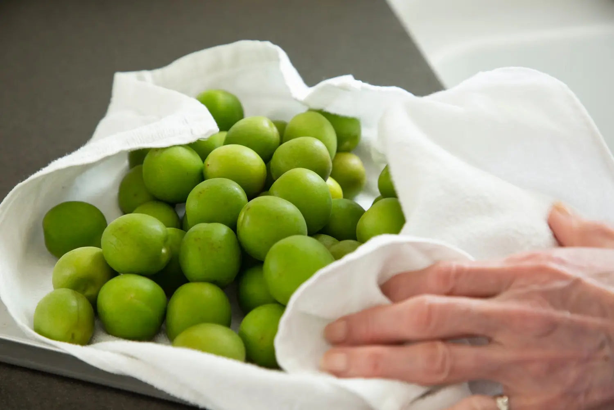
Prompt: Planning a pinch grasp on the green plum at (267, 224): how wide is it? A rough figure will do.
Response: I'd estimate 0.03 m.

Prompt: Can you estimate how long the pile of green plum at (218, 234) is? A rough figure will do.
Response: Roughly 0.20 m at its longest.

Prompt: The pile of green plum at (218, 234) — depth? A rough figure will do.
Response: About 0.40 m from the camera.

